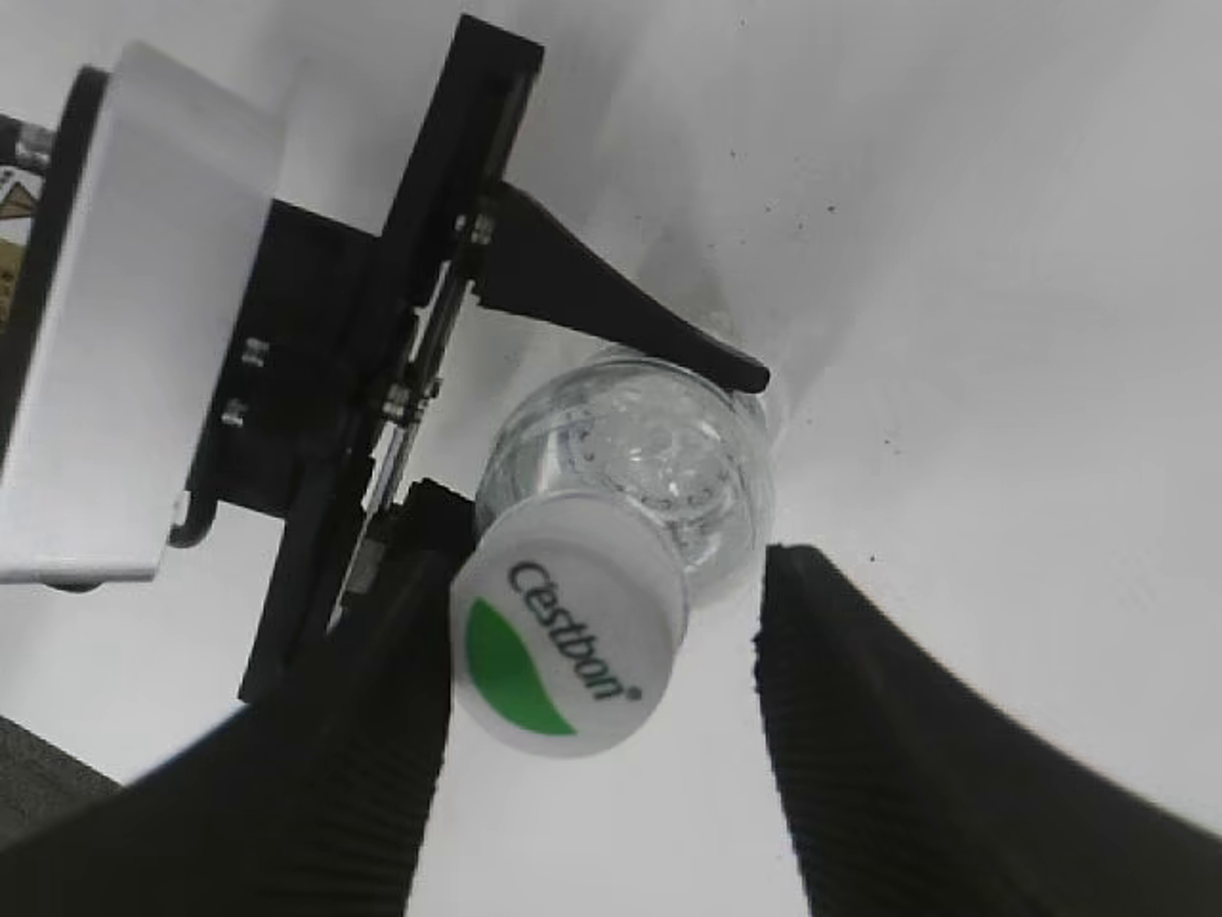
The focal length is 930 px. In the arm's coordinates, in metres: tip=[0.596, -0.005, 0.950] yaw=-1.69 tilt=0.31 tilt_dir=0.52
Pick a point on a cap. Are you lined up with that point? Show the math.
Cap: pixel (568, 650)
Where the gripper would land: (606, 620)
Gap right in the picture ≈ -0.004 m
Gap up in the picture ≈ 0.000 m
Picture right, in the arm's axes = (cos(yaw), sin(yaw)) = (cos(-1.69), sin(-1.69)) = (-0.119, -0.993)
Picture up, in the arm's axes = (-sin(yaw), cos(yaw)) = (0.993, -0.119)
Move = gap right × picture right + gap up × picture up = -0.004 × (-0.119, -0.993) + 0.000 × (0.993, -0.119) = (0.000, 0.004) m
Goal = tip + move = (0.596, -0.005) + (0.000, 0.004) = (0.596, -0.001) m
Distance to move = √(0.000² + 0.004²) = 0.004 m
Lined up (within 0.02 m)? 0.004 < 0.02, so yes
